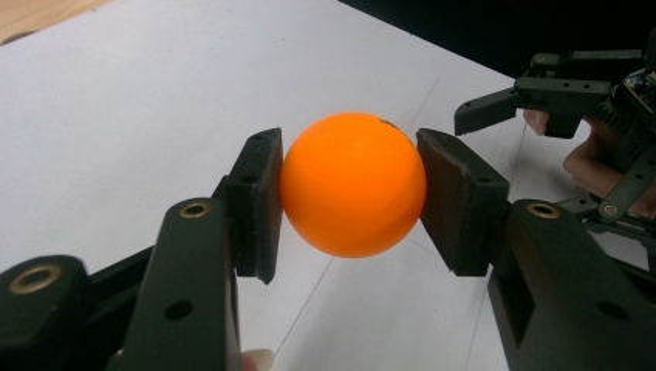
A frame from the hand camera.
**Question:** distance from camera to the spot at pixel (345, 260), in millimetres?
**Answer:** 205 millimetres

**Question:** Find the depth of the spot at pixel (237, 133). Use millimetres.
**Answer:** 248 millimetres

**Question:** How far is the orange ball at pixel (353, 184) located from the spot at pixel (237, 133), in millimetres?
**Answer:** 192 millimetres

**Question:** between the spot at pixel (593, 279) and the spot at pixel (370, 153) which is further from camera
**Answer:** the spot at pixel (370, 153)

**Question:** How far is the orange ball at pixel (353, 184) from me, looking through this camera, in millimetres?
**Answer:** 74 millimetres

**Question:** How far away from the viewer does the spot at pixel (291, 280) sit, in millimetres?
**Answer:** 192 millimetres

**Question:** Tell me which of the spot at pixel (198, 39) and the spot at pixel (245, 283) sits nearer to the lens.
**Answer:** the spot at pixel (245, 283)

